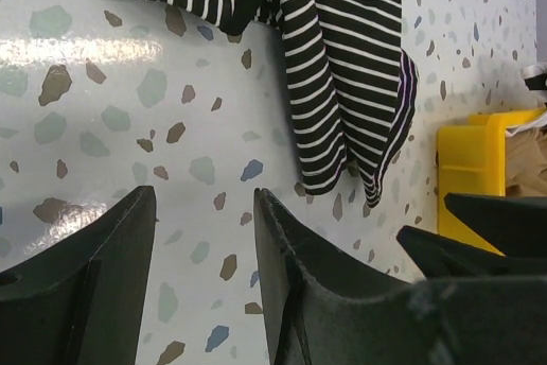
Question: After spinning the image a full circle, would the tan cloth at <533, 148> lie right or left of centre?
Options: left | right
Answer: right

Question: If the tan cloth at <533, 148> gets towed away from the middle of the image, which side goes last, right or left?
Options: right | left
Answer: left

